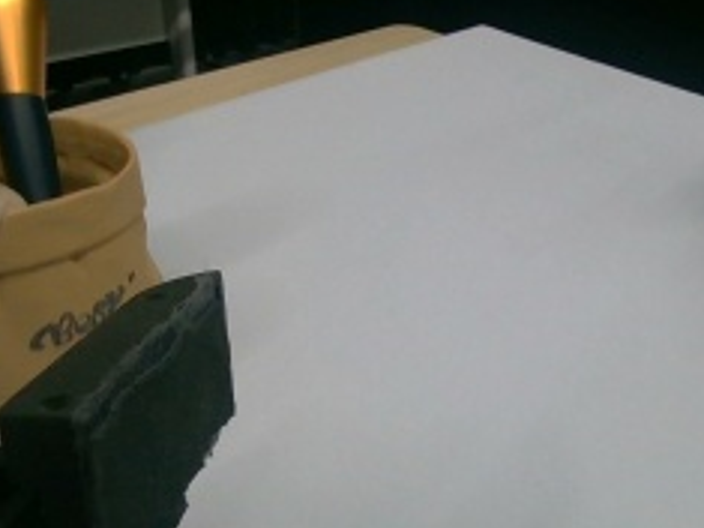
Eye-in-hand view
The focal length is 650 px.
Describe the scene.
A mostly bare white surface fills much of the view, with a light wooden edge behind it and a dark background. On the left, a tan container with dark writing holds an object with a gold and black handle. A worn, dark gripper finger juts in at the lower left.
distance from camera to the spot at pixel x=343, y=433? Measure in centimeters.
It's 23.8 centimeters away.
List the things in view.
Tan container, gold and black handled object, white surface, wooden edge, dark gripper finger
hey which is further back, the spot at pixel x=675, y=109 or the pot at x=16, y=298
The spot at pixel x=675, y=109 sits farther back.
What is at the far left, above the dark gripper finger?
A tan container with writing on it
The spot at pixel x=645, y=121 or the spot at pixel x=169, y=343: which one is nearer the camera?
Pretty sure it's the spot at pixel x=169, y=343.
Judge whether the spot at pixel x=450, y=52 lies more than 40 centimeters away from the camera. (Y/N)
Y
